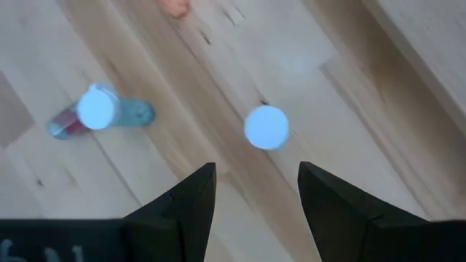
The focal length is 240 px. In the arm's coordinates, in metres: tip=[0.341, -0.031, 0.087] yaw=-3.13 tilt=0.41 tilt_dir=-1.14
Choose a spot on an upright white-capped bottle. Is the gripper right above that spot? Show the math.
Upright white-capped bottle: at (266, 127)
Spot straight below the gripper: (267, 155)
Offset right in the image ≈ 0.002 m
Offset up in the image ≈ 0.021 m
Image right, in the arm's axes = (cos(yaw), sin(yaw)) = (cos(-3.13), sin(-3.13)) = (-1.000, -0.012)
Image up, in the arm's axes = (-sin(yaw), cos(yaw)) = (0.012, -1.000)
Move = offset right * image right + offset up * image up = 0.002 * (-1.000, -0.012) + 0.021 * (0.012, -1.000) = (-0.002, -0.021) m
Target = tip + move = (0.341, -0.031) + (-0.002, -0.021) = (0.339, -0.052) m
Length of the move = sqrt((-0.002)^2 + (-0.021)^2) = 0.021 m
Lined up (within 0.02 m)? 0.021 >= 0.02, so no
